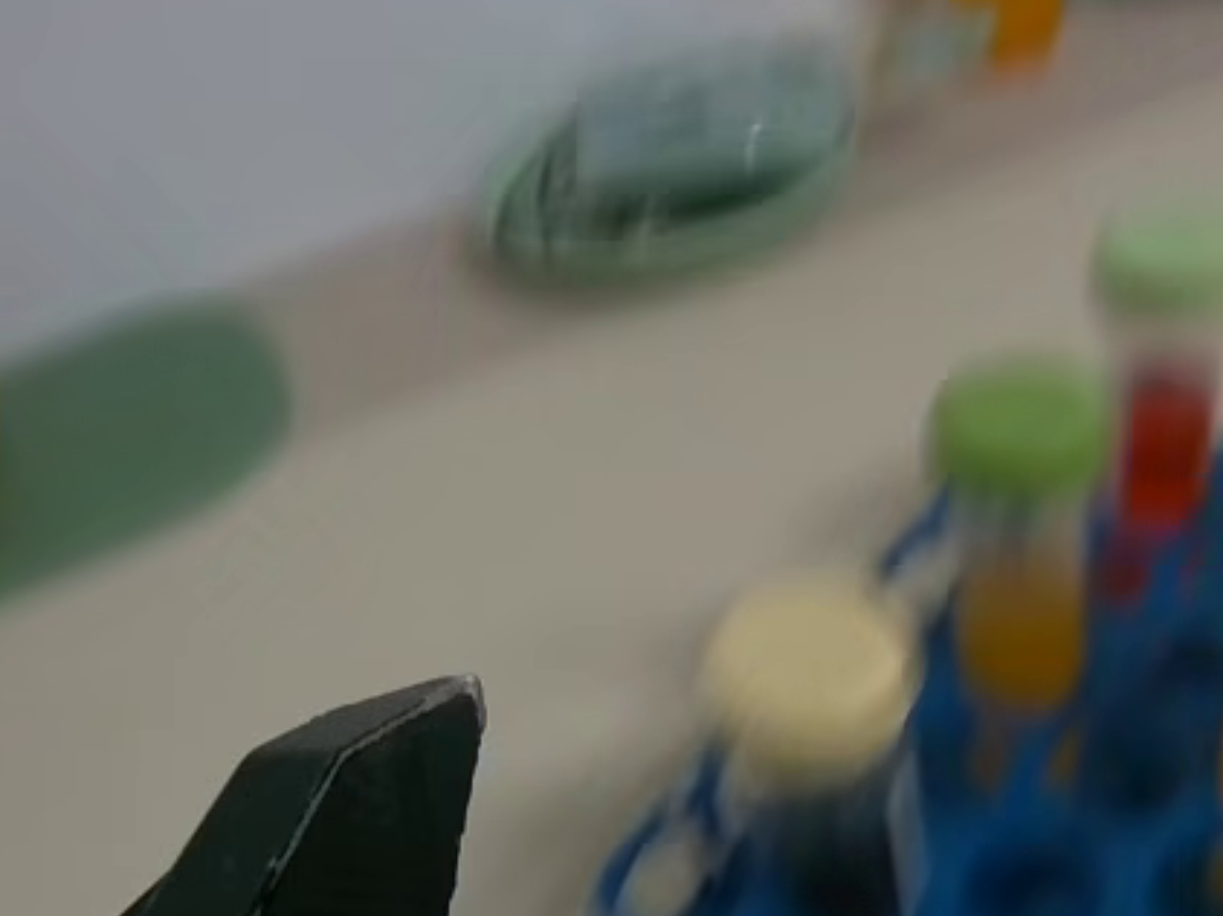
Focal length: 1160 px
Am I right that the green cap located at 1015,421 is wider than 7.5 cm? No
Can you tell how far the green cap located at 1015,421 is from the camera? 21.5 cm
